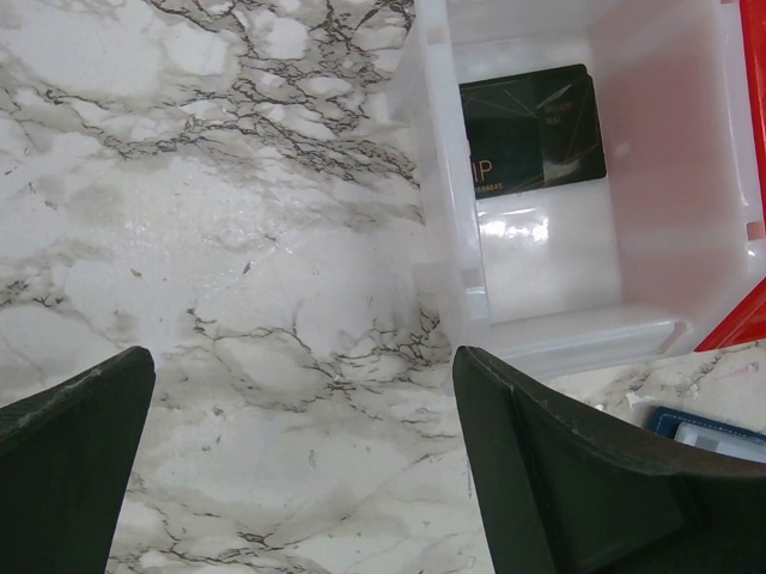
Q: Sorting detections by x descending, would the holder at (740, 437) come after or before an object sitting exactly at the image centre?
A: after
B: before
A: B
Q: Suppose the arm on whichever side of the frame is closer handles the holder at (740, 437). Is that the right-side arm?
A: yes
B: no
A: A
